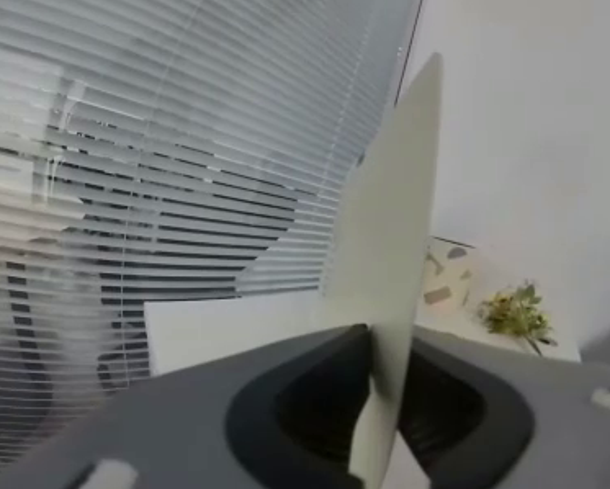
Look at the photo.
- sensor-to-pixel (288, 146) distance: 50 cm
- sensor-to-pixel (265, 211) distance: 52 cm
- sensor-to-pixel (285, 192) distance: 53 cm
- sensor-to-pixel (342, 59) distance: 49 cm
- sensor-to-pixel (442, 327) distance: 50 cm
